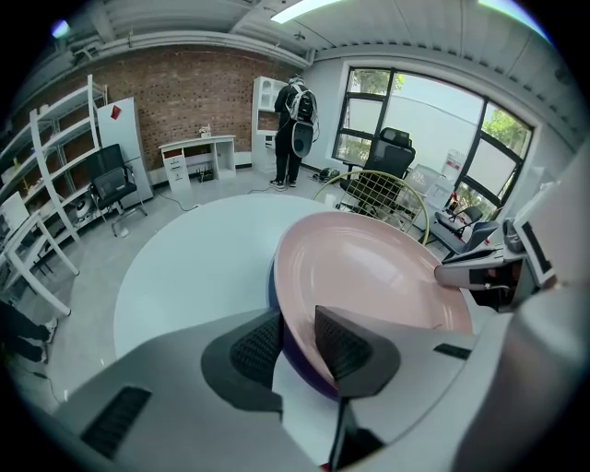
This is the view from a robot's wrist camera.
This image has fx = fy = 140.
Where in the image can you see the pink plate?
369,268
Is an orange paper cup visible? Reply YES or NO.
NO.
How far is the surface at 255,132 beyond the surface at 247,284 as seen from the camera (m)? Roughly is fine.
2.0 m.
